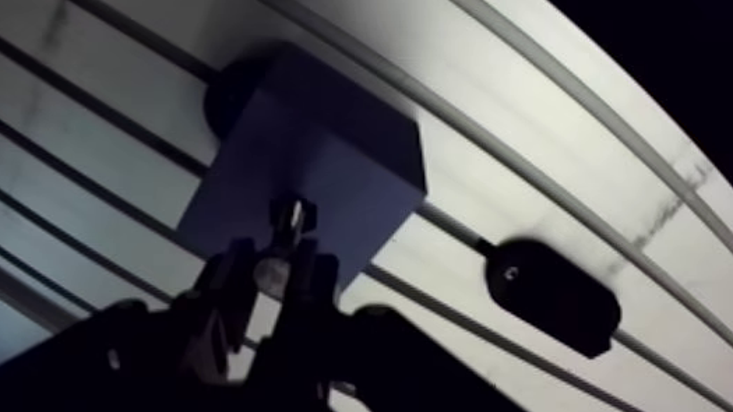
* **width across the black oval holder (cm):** 4.4
